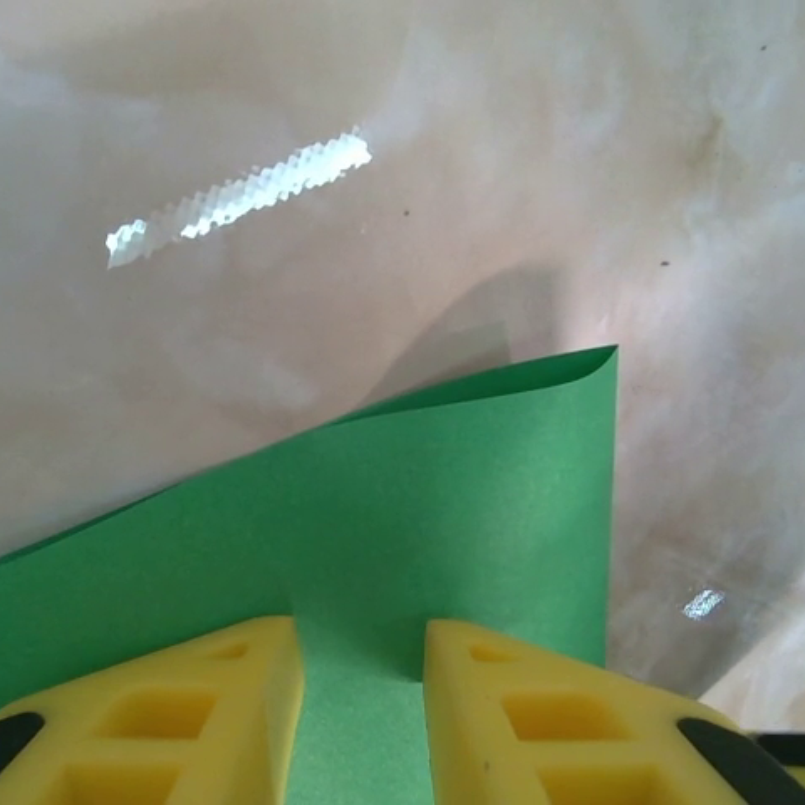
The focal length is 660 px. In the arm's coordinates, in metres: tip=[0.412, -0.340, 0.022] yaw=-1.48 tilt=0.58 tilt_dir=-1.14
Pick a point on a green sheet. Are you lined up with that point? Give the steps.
Green sheet: at (455, 498)
Spot straight below the gripper: (358, 649)
Gap right in the picture ≈ 0.014 m
Gap up in the picture ≈ 0.021 m
Picture right, in the arm's axes = (cos(yaw), sin(yaw)) = (cos(-1.48), sin(-1.48)) = (0.091, -0.996)
Picture up, in the arm's axes = (-sin(yaw), cos(yaw)) = (0.996, 0.091)
Move = gap right * picture right + gap up * picture up = 0.014 * (0.091, -0.996) + 0.021 * (0.996, 0.091) = (0.022, -0.012) m
Target = tip + move = (0.412, -0.340) + (0.022, -0.012) = (0.434, -0.352) m
Length of the move = sqrt(0.022^2 + (-0.012)^2) = 0.025 m
Lined up (within 0.02 m)? 0.025 >= 0.02, so no
